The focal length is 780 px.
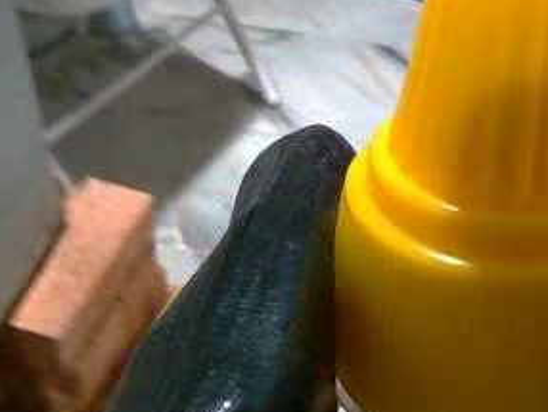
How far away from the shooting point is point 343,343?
0.252 feet

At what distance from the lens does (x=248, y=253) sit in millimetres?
71

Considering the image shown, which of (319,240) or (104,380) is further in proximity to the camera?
(104,380)

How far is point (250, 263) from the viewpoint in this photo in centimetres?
7.0

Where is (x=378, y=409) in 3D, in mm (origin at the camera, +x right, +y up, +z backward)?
(10, -20, -77)

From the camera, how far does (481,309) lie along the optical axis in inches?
2.63

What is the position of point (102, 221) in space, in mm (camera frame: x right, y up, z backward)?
(-176, -14, -849)

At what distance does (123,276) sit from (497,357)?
81.5 cm

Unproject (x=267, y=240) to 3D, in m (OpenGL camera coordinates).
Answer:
(0.000, -0.003, -0.073)

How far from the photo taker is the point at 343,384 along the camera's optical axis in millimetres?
79

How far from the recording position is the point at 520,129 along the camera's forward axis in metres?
0.06

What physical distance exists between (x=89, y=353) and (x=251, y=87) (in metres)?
0.58

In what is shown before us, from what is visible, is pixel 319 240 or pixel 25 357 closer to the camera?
pixel 319 240

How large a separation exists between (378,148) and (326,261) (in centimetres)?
1.2

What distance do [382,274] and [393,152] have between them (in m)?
0.01

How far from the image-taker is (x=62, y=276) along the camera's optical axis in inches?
31.36

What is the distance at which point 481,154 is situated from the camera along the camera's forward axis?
0.06 m

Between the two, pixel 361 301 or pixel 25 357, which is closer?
pixel 361 301

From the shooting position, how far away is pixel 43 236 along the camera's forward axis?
2.641 feet
